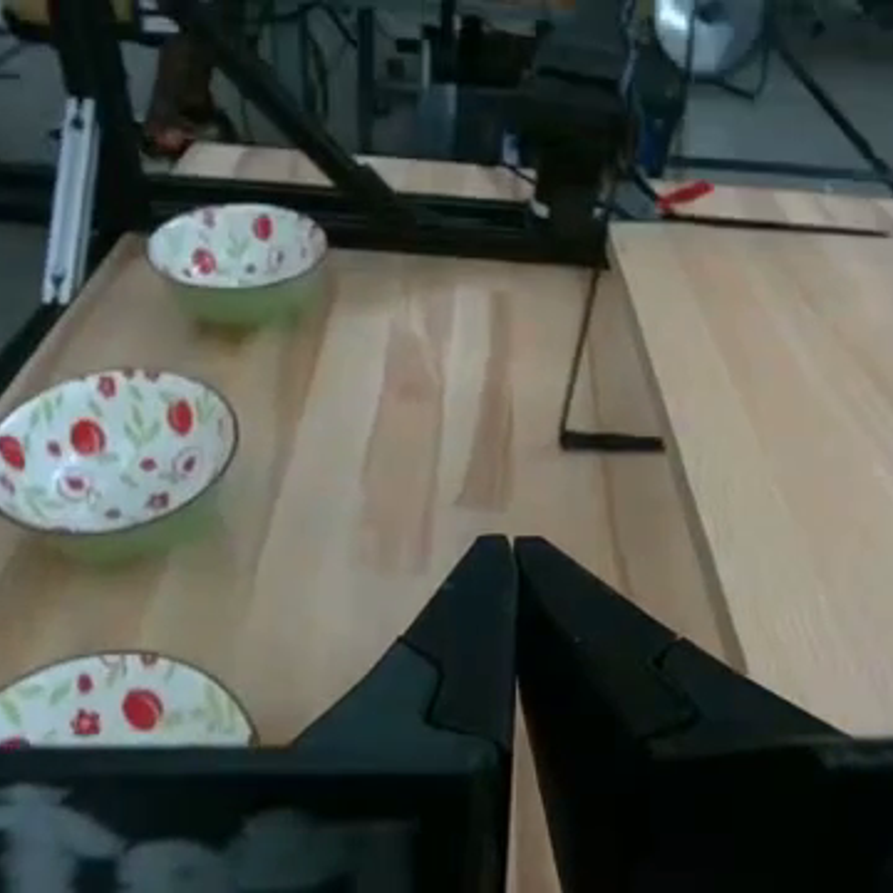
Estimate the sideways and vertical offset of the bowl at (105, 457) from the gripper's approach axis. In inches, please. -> left by 7.9 inches and down by 4.2 inches
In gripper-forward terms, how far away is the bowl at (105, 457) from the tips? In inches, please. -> approx. 12.3 inches
